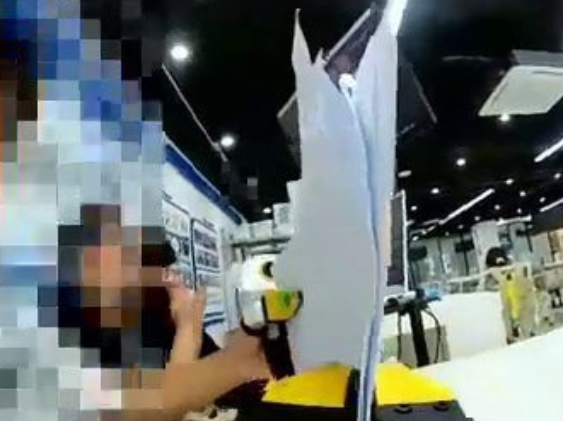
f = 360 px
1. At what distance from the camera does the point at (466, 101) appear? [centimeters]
344.8 cm
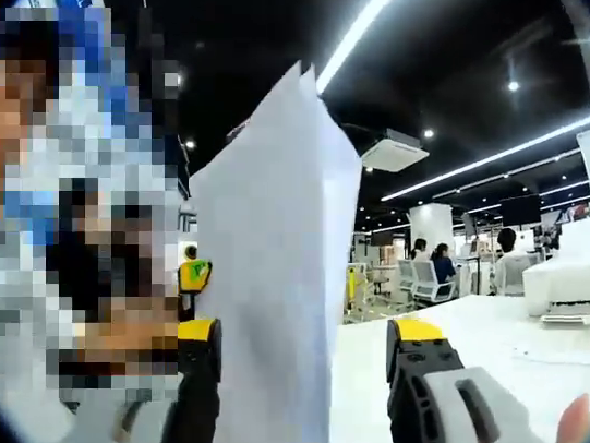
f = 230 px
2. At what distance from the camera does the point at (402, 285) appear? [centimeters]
354.6 cm
